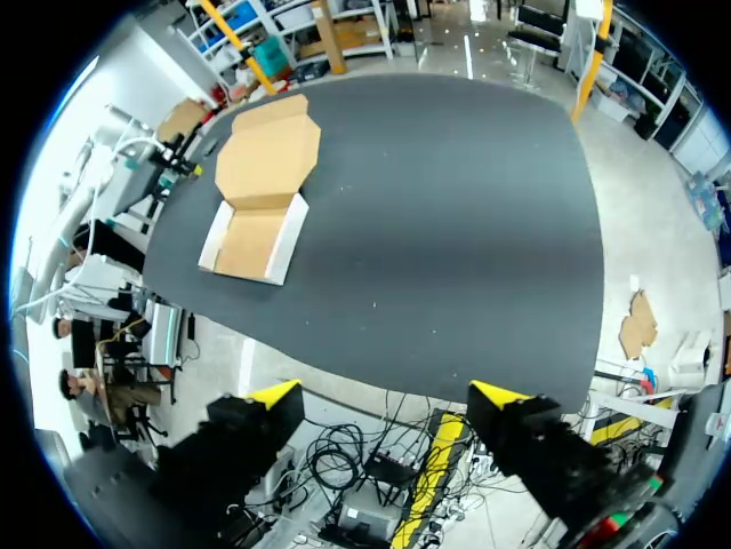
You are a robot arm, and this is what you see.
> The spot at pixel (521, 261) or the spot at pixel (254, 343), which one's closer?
the spot at pixel (521, 261)
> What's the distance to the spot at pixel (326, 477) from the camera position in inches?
~33.7 inches
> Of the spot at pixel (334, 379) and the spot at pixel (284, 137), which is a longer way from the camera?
the spot at pixel (334, 379)
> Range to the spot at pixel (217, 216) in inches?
~14.9 inches
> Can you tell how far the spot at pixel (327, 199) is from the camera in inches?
~14.7 inches
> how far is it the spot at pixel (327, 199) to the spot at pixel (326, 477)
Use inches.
~44.8 inches
